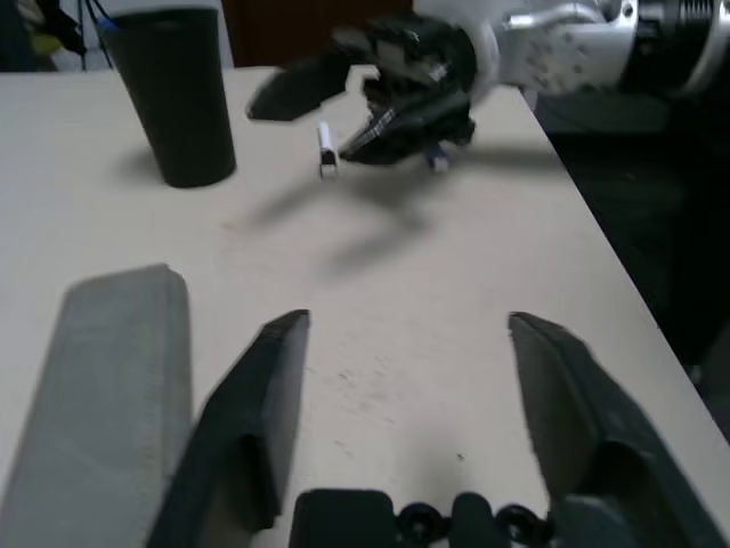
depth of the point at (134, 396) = 167 millimetres.
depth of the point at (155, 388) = 171 millimetres.
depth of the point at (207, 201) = 334 millimetres.
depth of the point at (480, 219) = 297 millimetres.
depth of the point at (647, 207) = 1683 millimetres.
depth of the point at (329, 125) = 445 millimetres.
